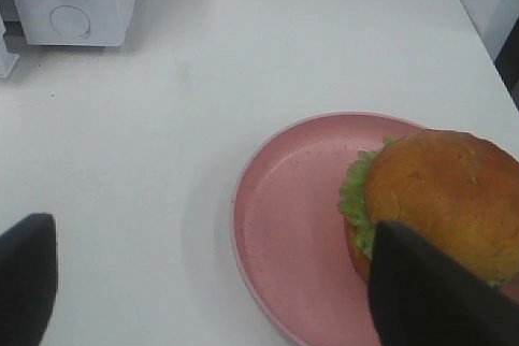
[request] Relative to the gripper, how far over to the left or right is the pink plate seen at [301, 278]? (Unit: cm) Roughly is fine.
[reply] Estimate: 5 centimetres right.
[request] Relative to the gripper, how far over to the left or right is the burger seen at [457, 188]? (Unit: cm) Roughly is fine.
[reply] Estimate: 13 centimetres right.
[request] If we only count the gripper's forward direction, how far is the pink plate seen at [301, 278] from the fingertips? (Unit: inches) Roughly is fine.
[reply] Around 8 inches to go.
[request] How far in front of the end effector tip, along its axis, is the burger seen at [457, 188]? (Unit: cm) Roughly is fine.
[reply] It's 17 centimetres.
